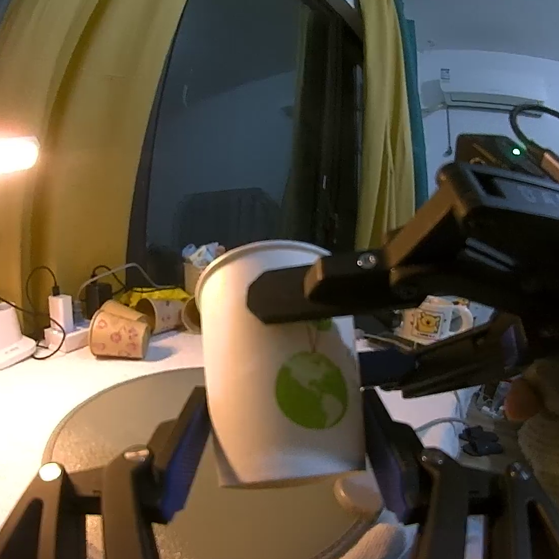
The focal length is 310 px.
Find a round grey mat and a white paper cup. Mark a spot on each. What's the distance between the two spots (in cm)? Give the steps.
Round grey mat: at (122, 421), depth ~ 27.2 cm
White paper cup: at (280, 365), depth ~ 9.3 cm
Offset across the image ~ 18.4 cm
Depth offset = 27.2 - 9.3 = 17.9 cm
Straight-line distance = sqrt(offset across the image**2 + depth offset**2) = sqrt(18.4**2 + 17.9**2) = 25.7 cm
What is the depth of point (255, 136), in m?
0.953
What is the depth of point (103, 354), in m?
0.406
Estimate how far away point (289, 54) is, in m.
0.993
